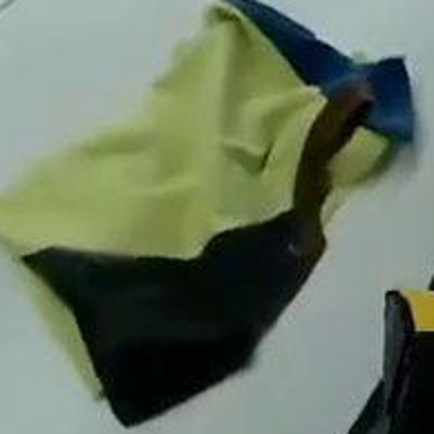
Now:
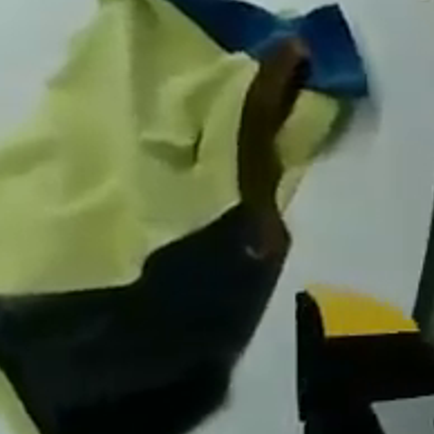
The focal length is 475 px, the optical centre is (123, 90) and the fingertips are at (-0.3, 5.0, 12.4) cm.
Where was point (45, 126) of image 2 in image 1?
[146, 119]
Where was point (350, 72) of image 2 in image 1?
[402, 118]
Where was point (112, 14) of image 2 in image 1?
[215, 36]
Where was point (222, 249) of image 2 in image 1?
[270, 243]
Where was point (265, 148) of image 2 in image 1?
[319, 169]
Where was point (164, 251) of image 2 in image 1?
[224, 237]
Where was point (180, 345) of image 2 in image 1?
[223, 313]
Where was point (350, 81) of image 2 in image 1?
[400, 126]
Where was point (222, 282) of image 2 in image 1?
[265, 269]
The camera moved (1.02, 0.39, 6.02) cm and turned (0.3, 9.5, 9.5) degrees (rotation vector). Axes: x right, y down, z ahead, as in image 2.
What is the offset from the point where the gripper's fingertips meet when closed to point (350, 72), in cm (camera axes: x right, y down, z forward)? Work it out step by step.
Same point in image 1: (402, 118)
Lens distortion: too large to triangulate
Estimated depth ~ 25.8 cm
Right of the camera ~ 13.4 cm
Down from the camera ~ -1.1 cm
Offset = (right, down, depth) - fingertips = (13.4, -1.1, 25.8) - (-0.3, 5.0, 12.4) = (13.7, -6.1, 13.4) cm
Between the fingers? no
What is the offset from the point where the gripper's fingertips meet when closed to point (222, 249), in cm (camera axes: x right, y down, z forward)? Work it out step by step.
Same point in image 1: (270, 243)
Lens distortion: large, but it mostly cancels out here
With the camera's turn undone = (270, 243) rotated by (-0.3, -9.5, -9.5) degrees = (210, 221)
Disparity in y = 221 - 249 = -28 px
Pixels from centre = 221 - 90 = 131 px
Depth = (focal length * move down - pixels from centre * move ahead) / disparity = (475 * 0.39 - 131 * 6.02) / (-28) = (185.25 - 788.62) / (-28) = -603.37 / (-28) = 21.5 cm
Right of the camera ~ 4.8 cm
Down from the camera ~ 7.6 cm
Offset = (right, down, depth) - fingertips = (4.8, 7.6, 21.5) - (-0.3, 5.0, 12.4) = (5.1, 2.6, 9.1) cm
Between the fingers? no
